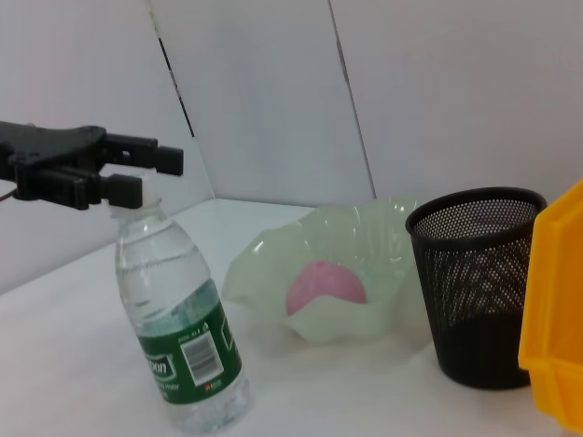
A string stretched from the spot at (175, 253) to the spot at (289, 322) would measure 110 millimetres.
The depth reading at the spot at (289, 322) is 421 millimetres.
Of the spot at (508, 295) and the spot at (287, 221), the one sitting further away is the spot at (287, 221).
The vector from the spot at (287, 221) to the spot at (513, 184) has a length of 316 millimetres.
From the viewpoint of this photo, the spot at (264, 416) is 387 millimetres away.
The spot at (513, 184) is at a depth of 562 millimetres.
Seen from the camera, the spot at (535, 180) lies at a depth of 542 millimetres.
